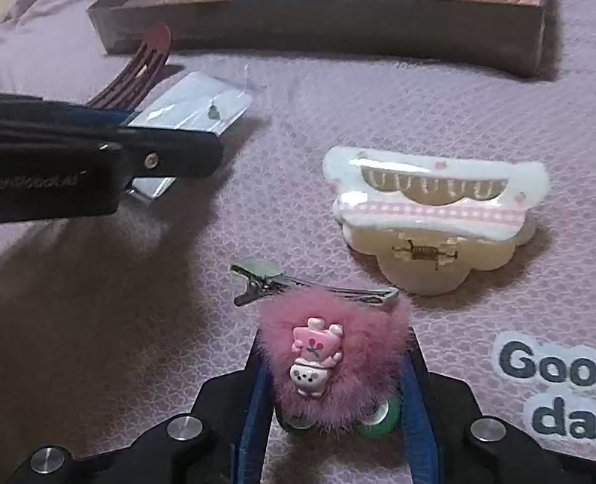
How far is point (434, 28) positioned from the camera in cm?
20.2

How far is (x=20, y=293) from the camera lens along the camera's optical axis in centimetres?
18.3

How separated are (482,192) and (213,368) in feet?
0.344

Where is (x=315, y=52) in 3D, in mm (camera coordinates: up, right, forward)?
(103, 8, 238)

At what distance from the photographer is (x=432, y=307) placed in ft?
0.470

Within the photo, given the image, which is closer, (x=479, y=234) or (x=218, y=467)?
(x=218, y=467)

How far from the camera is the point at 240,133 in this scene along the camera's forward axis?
20.8cm

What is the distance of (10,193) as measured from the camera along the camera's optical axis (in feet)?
0.321

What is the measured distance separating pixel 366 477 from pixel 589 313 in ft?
0.279

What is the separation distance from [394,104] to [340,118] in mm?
25

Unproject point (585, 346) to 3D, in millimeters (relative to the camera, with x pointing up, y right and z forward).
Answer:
(-33, 86, 118)

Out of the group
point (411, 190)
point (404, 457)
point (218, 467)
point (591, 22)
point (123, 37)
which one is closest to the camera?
point (218, 467)

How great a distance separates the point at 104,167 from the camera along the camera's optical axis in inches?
4.41

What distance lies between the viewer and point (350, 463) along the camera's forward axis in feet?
0.396

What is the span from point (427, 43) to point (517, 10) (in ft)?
0.166

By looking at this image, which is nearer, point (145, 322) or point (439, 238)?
point (439, 238)

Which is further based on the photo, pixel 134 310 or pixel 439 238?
pixel 134 310

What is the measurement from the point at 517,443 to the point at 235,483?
4.9 cm

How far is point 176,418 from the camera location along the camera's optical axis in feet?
0.265

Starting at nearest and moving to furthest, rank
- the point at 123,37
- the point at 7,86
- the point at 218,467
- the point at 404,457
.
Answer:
the point at 218,467 → the point at 404,457 → the point at 123,37 → the point at 7,86

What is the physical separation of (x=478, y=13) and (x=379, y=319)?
0.164 meters

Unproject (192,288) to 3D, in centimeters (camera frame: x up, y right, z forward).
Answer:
(-1.7, -3.8, 16.5)

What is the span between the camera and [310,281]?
158 mm
